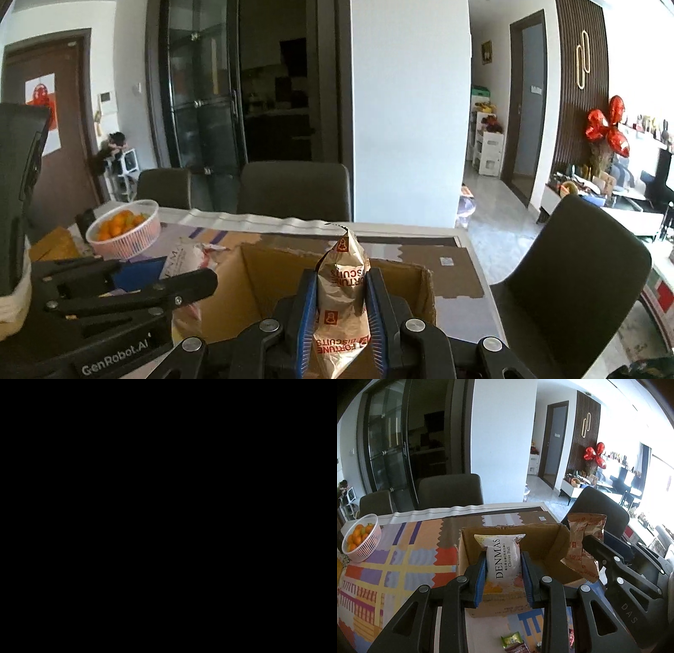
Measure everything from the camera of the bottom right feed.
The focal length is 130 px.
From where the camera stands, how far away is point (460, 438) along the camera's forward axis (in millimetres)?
1054

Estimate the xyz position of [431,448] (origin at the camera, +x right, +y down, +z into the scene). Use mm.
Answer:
(-1766, -1800, 2436)

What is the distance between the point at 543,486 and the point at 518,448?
1.843 m

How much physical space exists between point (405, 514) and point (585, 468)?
9.424 feet

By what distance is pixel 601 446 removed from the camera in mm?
1690

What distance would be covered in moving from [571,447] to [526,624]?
8.385 ft

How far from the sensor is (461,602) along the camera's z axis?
0.206 ft

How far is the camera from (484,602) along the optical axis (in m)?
0.147

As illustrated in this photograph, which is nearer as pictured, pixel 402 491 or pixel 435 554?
pixel 435 554

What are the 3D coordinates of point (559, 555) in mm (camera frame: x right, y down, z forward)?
(140, 82, 299)

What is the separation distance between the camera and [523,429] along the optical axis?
1.008 m

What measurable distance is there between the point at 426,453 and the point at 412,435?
0.815m

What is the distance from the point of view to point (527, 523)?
0.518 m

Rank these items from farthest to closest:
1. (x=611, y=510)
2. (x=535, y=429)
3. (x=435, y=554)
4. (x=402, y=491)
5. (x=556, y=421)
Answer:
(x=535, y=429)
(x=556, y=421)
(x=402, y=491)
(x=611, y=510)
(x=435, y=554)

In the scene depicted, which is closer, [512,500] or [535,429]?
[512,500]

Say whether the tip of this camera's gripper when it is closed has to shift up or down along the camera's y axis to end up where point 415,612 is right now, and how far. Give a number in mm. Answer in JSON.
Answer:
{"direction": "down", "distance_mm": 18}

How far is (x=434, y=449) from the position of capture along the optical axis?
7.871 ft

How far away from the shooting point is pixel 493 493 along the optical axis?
4.564 feet

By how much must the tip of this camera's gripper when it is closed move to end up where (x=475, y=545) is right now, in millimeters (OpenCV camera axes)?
(-62, 16, 147)

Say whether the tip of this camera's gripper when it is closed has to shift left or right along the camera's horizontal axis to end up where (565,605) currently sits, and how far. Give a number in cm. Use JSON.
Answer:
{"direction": "right", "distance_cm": 3.3}

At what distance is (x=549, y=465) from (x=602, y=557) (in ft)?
11.667

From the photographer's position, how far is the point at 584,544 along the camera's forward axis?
0.116 m

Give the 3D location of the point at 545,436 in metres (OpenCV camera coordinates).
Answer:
(1.056, -2.215, 2.684)

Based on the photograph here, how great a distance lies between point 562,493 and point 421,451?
341.7cm

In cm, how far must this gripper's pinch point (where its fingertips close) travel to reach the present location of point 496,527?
12.9

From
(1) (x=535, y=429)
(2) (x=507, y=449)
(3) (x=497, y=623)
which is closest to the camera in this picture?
(3) (x=497, y=623)

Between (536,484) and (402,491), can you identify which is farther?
(536,484)
